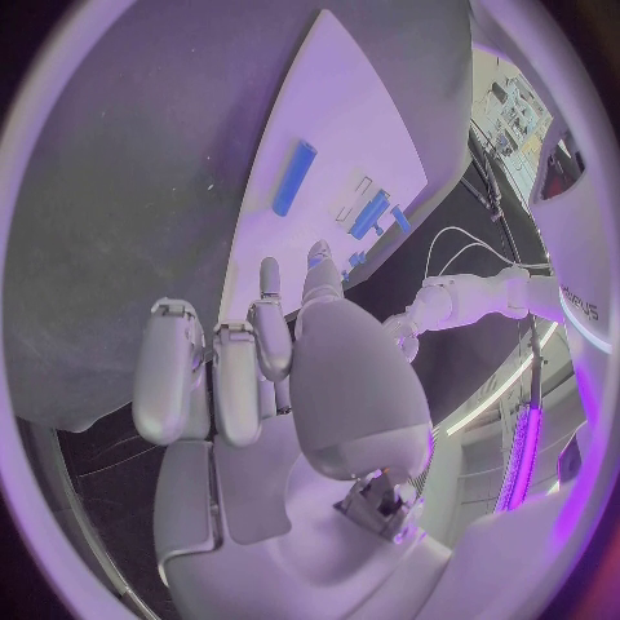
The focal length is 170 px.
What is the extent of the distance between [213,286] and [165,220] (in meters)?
0.094

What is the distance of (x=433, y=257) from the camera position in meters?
0.628

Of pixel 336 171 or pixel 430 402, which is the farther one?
pixel 430 402

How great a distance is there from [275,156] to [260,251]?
0.291 feet

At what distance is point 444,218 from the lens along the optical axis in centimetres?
55.3

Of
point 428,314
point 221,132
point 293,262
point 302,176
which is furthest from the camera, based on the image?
point 428,314

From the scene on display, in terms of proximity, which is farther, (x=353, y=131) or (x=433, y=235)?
(x=433, y=235)

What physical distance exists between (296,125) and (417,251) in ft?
2.570

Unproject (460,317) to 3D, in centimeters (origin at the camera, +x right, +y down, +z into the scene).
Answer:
(38.8, 1.6, 32.9)

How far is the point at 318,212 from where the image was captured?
0.185m

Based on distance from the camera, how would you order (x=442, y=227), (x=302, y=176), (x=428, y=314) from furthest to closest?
(x=442, y=227) > (x=428, y=314) > (x=302, y=176)

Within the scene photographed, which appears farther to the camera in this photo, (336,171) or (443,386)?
(443,386)

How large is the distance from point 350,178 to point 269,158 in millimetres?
100

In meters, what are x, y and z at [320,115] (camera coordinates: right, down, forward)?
(0.012, -0.107, 0.092)

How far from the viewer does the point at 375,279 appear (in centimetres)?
85.3

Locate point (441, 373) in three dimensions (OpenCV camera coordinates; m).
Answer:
(0.818, 0.310, 0.822)

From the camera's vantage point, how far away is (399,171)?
0.652 ft

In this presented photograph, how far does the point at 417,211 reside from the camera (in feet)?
1.383

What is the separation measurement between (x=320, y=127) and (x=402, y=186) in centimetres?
21.8

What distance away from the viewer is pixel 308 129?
0.097 meters

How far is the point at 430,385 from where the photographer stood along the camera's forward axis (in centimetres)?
87.1

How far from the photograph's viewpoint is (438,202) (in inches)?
19.78

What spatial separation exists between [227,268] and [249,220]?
0.052 m
